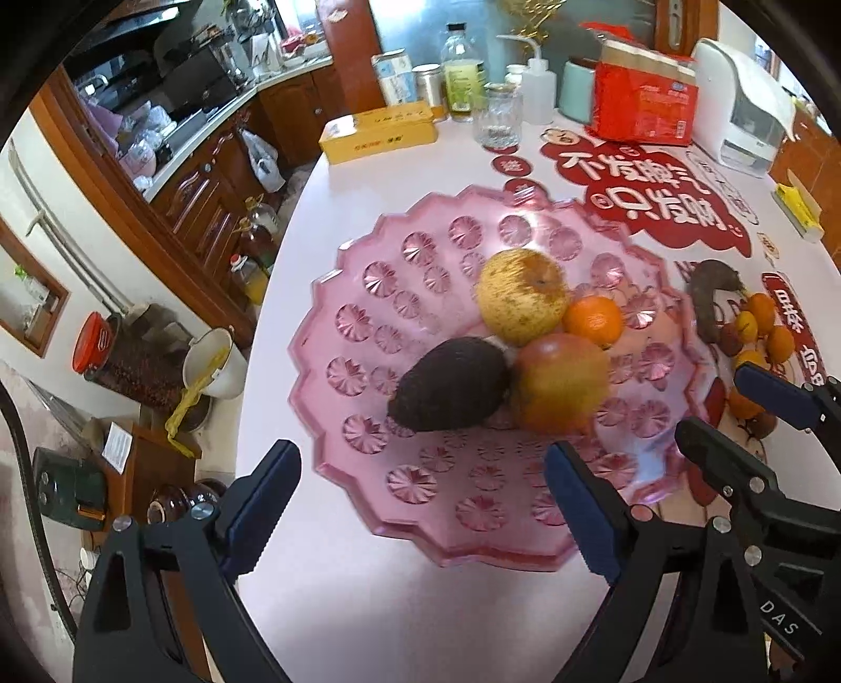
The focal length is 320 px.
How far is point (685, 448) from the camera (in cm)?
9.7
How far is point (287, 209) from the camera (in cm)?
158.6
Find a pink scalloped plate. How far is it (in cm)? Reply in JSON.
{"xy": [468, 494], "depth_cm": 17.4}
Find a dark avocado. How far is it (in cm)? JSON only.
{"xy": [457, 385], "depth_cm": 18.8}
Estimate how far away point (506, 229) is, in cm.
25.7
